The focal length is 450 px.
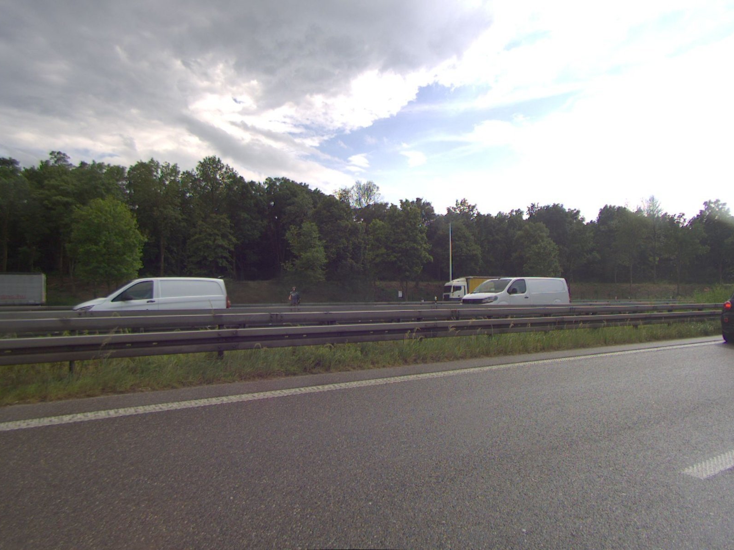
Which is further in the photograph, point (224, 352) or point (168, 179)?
point (168, 179)

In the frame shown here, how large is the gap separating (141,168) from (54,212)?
48.1 ft

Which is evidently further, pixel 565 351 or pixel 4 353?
pixel 565 351

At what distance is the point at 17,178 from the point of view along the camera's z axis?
5425 cm

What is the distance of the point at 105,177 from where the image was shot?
54.6 meters

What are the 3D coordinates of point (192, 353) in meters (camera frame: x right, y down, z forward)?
(-2.84, 1.22, 7.29)

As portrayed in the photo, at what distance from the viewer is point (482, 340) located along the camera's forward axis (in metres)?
9.41

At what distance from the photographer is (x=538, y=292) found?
18.6 meters

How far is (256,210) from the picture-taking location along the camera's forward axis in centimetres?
7153

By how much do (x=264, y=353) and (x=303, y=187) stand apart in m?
69.0

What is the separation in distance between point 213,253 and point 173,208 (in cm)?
800

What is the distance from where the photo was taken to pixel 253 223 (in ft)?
241

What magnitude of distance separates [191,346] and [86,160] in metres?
65.7

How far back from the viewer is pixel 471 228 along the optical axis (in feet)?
262

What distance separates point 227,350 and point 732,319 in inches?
500

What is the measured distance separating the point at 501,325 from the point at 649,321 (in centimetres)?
685

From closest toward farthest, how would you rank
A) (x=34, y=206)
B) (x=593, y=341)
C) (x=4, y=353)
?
1. (x=4, y=353)
2. (x=593, y=341)
3. (x=34, y=206)

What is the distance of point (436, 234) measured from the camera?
75192 mm

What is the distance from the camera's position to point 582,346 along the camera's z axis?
34.1 ft

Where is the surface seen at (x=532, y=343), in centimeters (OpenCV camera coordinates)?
(365, 145, 1004)

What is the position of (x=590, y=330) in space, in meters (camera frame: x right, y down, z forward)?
(5.60, 1.34, 11.46)

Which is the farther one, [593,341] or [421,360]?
[593,341]

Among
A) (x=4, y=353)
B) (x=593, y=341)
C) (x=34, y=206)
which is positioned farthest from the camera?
(x=34, y=206)
